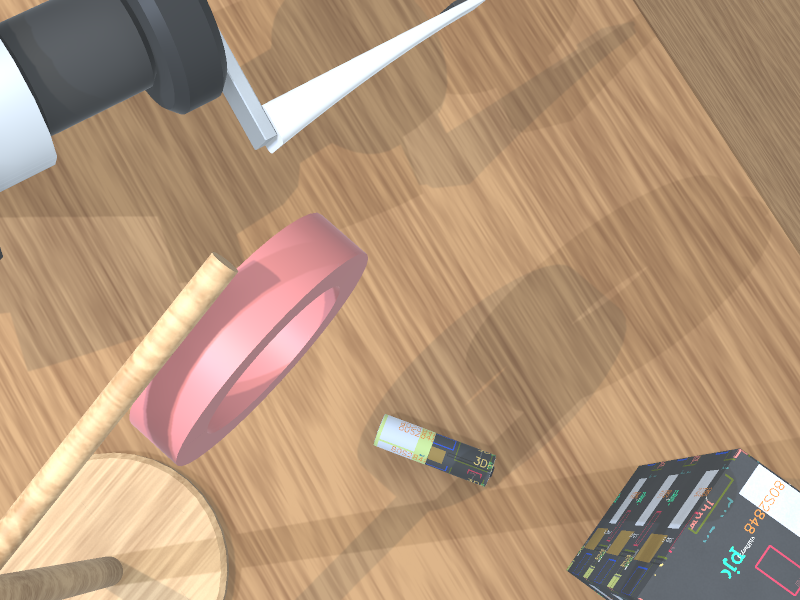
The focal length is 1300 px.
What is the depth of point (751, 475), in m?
0.499
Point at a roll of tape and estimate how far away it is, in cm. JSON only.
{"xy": [245, 333], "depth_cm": 45.3}
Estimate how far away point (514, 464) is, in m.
0.719
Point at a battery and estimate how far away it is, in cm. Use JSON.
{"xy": [435, 450], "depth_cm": 70.2}
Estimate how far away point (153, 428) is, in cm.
47.7
